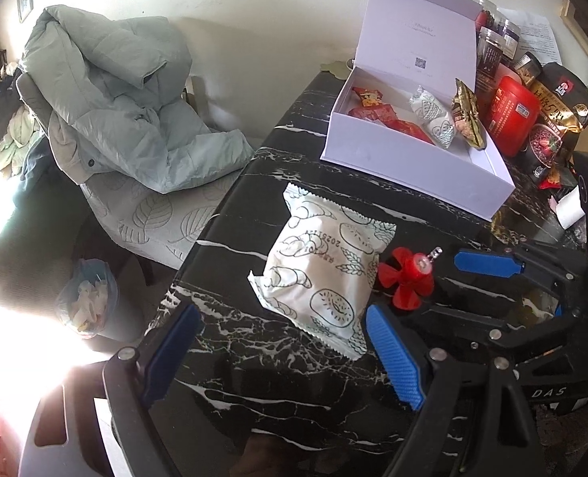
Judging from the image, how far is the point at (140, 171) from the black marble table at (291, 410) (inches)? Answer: 21.6 inches
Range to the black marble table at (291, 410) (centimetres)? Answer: 12.7 centimetres
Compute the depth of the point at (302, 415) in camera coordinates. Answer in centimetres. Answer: 12.6 centimetres
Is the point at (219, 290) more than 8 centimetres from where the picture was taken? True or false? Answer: true
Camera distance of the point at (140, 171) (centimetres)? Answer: 46.4 centimetres
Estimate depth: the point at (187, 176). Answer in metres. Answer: 0.557 metres
